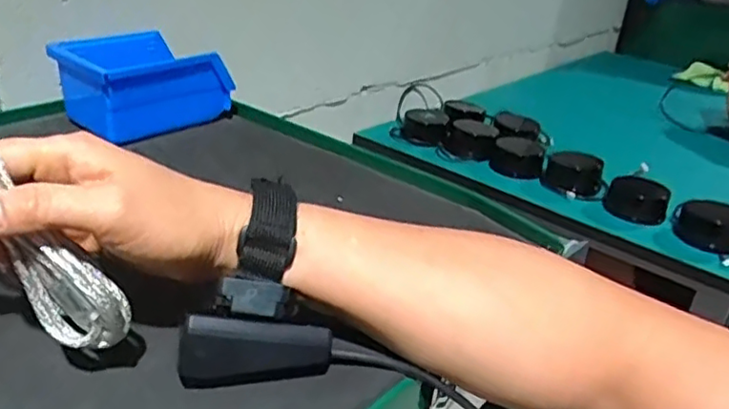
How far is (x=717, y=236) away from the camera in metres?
0.741

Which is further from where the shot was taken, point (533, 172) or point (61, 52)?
point (533, 172)

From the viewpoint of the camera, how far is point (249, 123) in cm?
63.7

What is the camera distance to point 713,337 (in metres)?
0.321

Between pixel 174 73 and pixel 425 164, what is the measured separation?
0.447 metres

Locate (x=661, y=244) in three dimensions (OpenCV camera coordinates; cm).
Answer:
(33.1, 4.5, 74.1)

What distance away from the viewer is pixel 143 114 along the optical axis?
572 mm

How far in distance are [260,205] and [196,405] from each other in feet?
0.318

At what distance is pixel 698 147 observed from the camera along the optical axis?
41.76 inches

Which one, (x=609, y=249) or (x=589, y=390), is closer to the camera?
(x=589, y=390)

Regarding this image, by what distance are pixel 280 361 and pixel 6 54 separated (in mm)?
458

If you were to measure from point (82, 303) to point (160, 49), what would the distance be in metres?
0.449

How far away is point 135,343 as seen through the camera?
1.068 ft

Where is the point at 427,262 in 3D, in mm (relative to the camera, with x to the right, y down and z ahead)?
(31, 29, 318)

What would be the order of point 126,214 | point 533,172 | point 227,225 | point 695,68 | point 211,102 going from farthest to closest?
1. point 695,68
2. point 533,172
3. point 211,102
4. point 227,225
5. point 126,214

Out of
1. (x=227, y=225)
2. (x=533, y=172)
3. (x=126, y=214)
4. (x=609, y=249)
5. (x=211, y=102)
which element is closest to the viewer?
(x=126, y=214)

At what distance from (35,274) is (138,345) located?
0.072m

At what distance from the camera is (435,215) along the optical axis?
0.520 metres

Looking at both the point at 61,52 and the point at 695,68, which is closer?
the point at 61,52

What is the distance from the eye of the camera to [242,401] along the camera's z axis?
0.953 ft

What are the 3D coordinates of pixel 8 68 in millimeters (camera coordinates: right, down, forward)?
(-337, -129, 582)

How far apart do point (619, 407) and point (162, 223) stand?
0.754ft

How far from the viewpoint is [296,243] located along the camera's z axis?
0.306 meters
